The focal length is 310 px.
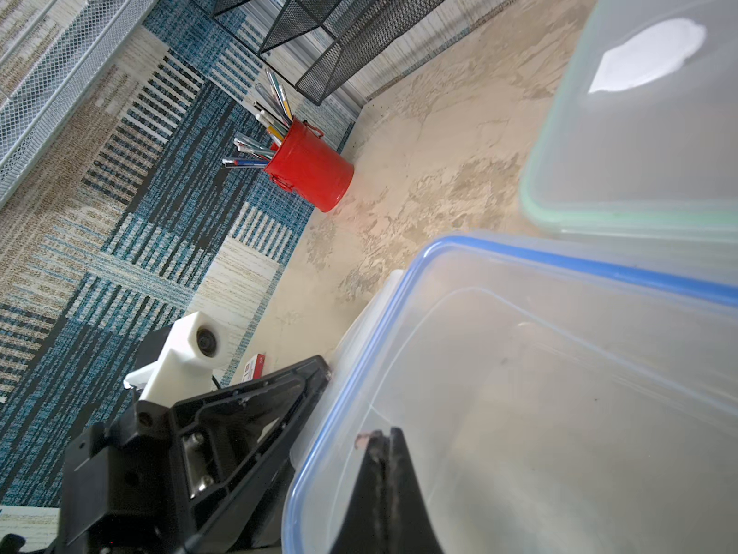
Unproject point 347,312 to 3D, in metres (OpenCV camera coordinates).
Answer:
(-0.024, 0.039, 0.371)

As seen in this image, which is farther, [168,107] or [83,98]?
[168,107]

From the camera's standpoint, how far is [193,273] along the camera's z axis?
59.7 centimetres

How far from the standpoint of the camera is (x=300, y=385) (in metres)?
0.174

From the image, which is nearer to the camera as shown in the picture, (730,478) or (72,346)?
(730,478)

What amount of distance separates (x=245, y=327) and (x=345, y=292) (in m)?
0.346

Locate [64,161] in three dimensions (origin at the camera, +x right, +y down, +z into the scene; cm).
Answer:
(-46.3, -16.4, 50.0)

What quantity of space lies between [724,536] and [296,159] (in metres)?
0.515

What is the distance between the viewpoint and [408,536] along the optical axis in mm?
60

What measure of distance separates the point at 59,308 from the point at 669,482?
0.718m

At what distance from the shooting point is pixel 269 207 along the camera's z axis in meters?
0.659

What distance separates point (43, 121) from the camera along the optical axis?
45.2cm

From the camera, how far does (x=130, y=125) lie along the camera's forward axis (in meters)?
0.538

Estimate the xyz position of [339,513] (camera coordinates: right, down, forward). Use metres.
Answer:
(-0.019, 0.145, 0.207)

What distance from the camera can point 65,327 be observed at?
51.5cm

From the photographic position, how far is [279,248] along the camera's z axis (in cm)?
67.3

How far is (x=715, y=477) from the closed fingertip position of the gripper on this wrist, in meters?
0.132

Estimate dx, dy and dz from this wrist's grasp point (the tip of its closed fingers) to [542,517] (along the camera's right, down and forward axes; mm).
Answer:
(79, 59, 53)

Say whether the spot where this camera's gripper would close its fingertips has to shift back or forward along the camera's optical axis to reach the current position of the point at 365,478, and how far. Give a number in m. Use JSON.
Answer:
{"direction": "back", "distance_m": 0.020}

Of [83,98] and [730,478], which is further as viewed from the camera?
[83,98]

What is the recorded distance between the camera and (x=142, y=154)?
1.796ft

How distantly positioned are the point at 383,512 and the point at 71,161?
2.198ft

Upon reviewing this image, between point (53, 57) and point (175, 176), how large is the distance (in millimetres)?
193

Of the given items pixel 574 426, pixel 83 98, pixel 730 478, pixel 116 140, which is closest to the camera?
pixel 730 478

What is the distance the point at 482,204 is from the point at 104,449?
291 mm

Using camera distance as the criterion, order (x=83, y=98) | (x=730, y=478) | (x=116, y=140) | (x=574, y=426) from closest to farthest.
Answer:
1. (x=730, y=478)
2. (x=574, y=426)
3. (x=83, y=98)
4. (x=116, y=140)

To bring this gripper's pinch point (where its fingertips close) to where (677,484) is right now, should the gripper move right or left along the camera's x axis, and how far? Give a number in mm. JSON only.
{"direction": "right", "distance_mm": 121}
